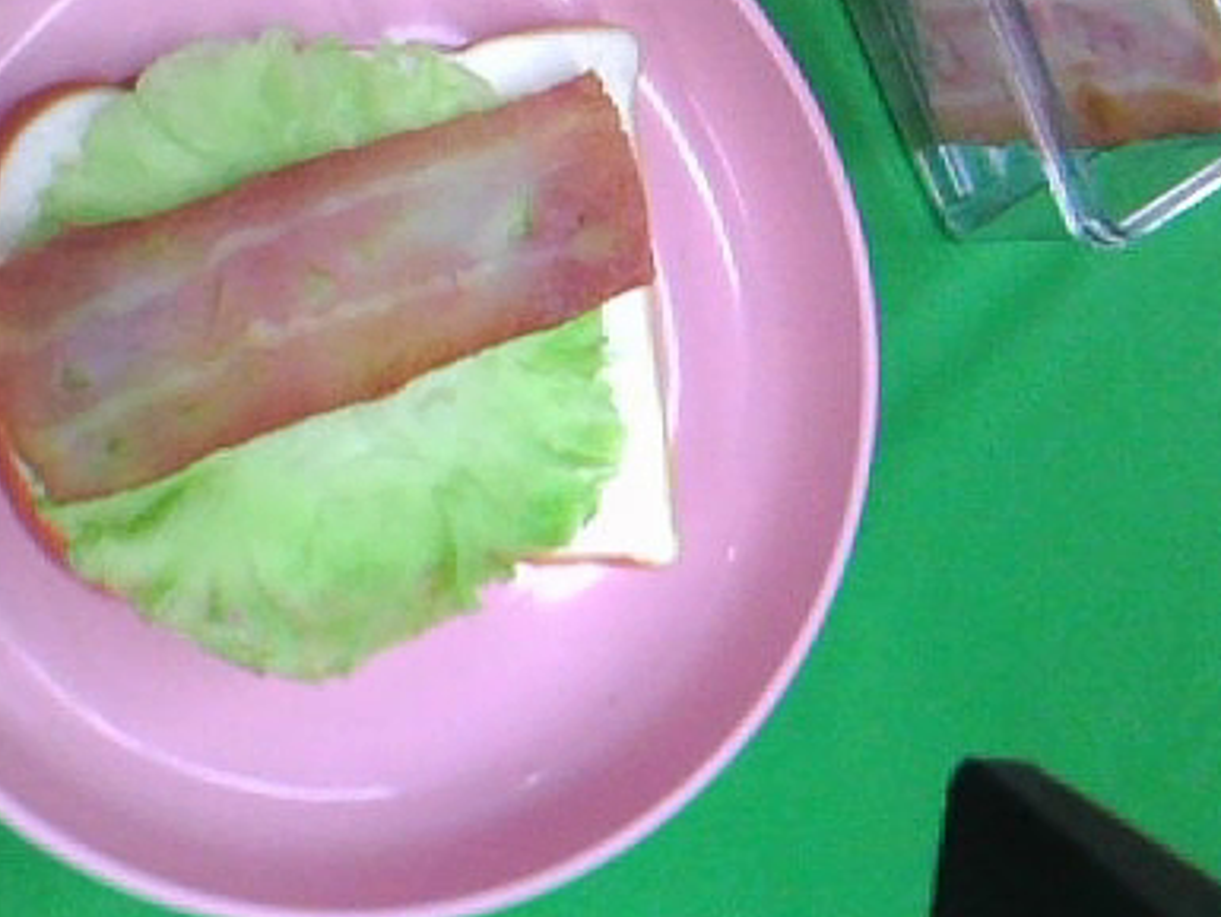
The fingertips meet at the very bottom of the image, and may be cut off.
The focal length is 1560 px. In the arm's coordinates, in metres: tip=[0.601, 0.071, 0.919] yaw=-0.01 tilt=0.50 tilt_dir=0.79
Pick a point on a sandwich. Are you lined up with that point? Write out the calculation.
Sandwich: pixel (312, 303)
Going straight down, the gripper lands at: (39, 628)
Gap right in the picture ~ 0.043 m
Gap up in the picture ~ 0.059 m
Picture right, in the arm's axes = (cos(yaw), sin(yaw)) = (cos(-0.01), sin(-0.01)) = (1.000, -0.010)
Picture up, in the arm's axes = (-sin(yaw), cos(yaw)) = (0.010, 1.000)
Move = gap right * picture right + gap up * picture up = 0.043 * (1.000, -0.010) + 0.059 * (0.010, 1.000) = (0.044, 0.059) m
Goal = tip + move = (0.601, 0.071) + (0.044, 0.059) = (0.645, 0.130) m
Distance to move = sqrt(0.044**2 + 0.059**2) = 0.074 m
Lined up (within 0.02 m)? 0.074 >= 0.02, so no
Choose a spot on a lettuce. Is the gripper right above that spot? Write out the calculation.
Lettuce: pixel (359, 525)
Going straight down, the gripper lands at: (39, 628)
Gap right in the picture ~ 0.055 m
Gap up in the picture ~ 0.020 m
Picture right, in the arm's axes = (cos(yaw), sin(yaw)) = (cos(-0.01), sin(-0.01)) = (1.000, -0.010)
Picture up, in the arm's axes = (-sin(yaw), cos(yaw)) = (0.010, 1.000)
Move = gap right * picture right + gap up * picture up = 0.055 * (1.000, -0.010) + 0.020 * (0.010, 1.000) = (0.055, 0.019) m
Goal = tip + move = (0.601, 0.071) + (0.055, 0.019) = (0.656, 0.090) m
Distance to move = sqrt(0.055**2 + 0.019**2) = 0.058 m
Lined up (within 0.02 m)? 0.058 >= 0.02, so no
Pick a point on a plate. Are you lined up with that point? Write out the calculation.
Plate: pixel (439, 785)
Going straight down, the gripper lands at: (39, 628)
Gap right in the picture ~ 0.078 m
Gap up in the picture ~ -0.032 m
Picture right, in the arm's axes = (cos(yaw), sin(yaw)) = (cos(-0.01), sin(-0.01)) = (1.000, -0.010)
Picture up, in the arm's axes = (-sin(yaw), cos(yaw)) = (0.010, 1.000)
Move = gap right * picture right + gap up * picture up = 0.078 * (1.000, -0.010) + (-0.032) * (0.010, 1.000) = (0.078, -0.033) m
Goal = tip + move = (0.601, 0.071) + (0.078, -0.033) = (0.679, 0.038) m
Distance to move = sqrt(0.078**2 + (-0.033)**2) = 0.085 m
Lined up (within 0.02 m)? 0.085 >= 0.02, so no
